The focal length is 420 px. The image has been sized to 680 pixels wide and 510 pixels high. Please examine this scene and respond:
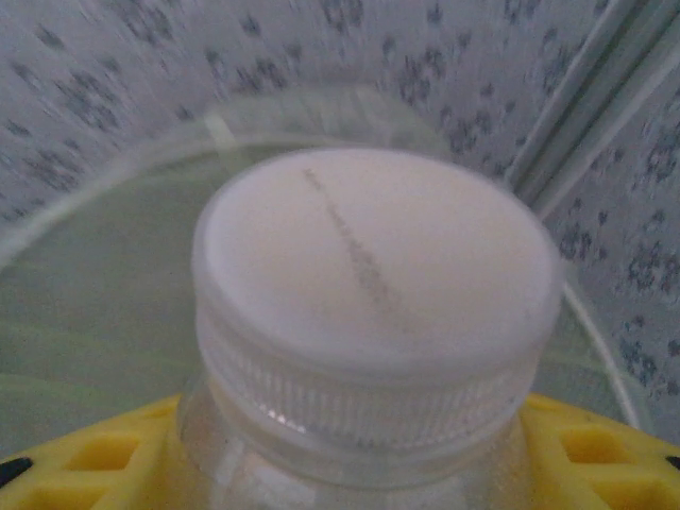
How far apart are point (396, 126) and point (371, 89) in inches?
5.11

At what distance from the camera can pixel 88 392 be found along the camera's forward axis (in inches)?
7.88

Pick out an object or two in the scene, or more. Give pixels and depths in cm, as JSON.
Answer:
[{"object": "white-capped bottle", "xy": [377, 276], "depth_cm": 6.6}]

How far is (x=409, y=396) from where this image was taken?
5.8 centimetres

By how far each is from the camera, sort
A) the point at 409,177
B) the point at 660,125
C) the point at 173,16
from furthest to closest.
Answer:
1. the point at 660,125
2. the point at 173,16
3. the point at 409,177

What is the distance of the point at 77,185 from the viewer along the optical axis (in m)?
0.348

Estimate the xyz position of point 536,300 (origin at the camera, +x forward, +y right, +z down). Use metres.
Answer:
(0.066, 0.031, 0.007)

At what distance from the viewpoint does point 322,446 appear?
60mm

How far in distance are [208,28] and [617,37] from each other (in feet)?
0.896

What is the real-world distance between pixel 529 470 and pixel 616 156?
1.156 ft

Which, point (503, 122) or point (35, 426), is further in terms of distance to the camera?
point (503, 122)

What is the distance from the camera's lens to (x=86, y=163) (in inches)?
12.92

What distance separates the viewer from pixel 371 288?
65mm

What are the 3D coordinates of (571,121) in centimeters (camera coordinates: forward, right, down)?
(34.2, 19.1, -11.1)

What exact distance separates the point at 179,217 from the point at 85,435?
144 mm

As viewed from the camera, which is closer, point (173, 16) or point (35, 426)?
point (35, 426)

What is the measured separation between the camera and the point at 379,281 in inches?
2.59

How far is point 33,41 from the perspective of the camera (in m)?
0.239
